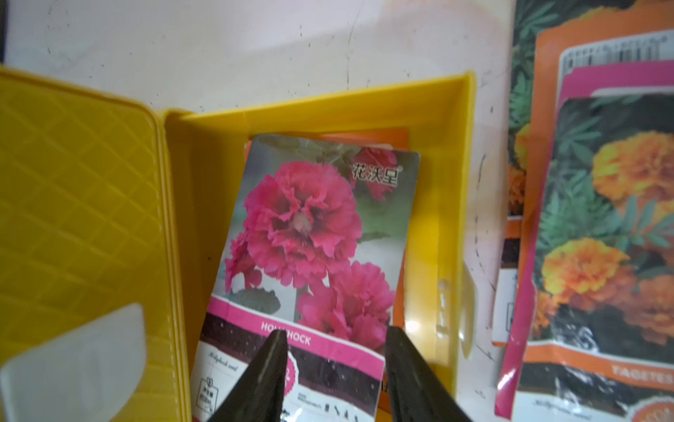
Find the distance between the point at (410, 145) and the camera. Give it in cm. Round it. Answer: Estimated at 14 cm.
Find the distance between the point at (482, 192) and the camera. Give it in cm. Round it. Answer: Estimated at 13 cm.
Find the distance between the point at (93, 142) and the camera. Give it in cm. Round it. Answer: Estimated at 8 cm.
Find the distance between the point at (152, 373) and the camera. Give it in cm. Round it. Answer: Estimated at 11 cm.
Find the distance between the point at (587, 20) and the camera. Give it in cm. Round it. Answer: Estimated at 11 cm.
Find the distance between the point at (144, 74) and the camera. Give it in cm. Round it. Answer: Estimated at 21 cm.
